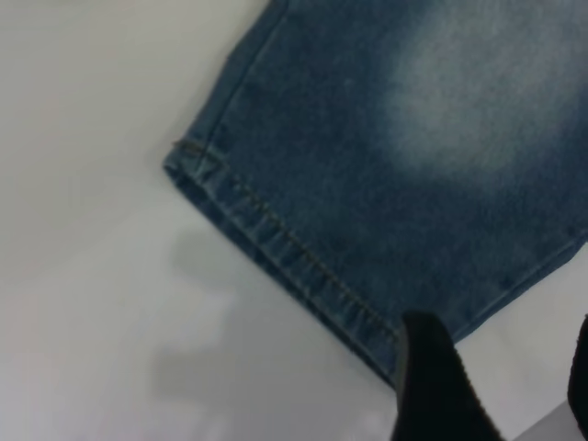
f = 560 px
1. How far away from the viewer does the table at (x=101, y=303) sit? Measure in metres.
0.296 m
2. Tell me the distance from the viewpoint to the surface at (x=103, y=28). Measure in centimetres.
29.7 cm
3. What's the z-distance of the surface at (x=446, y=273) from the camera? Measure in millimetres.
313 mm
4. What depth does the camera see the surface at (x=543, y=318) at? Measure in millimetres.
323 mm
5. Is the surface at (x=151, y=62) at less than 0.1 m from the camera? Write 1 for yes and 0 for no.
0
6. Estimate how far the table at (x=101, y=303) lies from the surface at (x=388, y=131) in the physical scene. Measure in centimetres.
17.7 cm
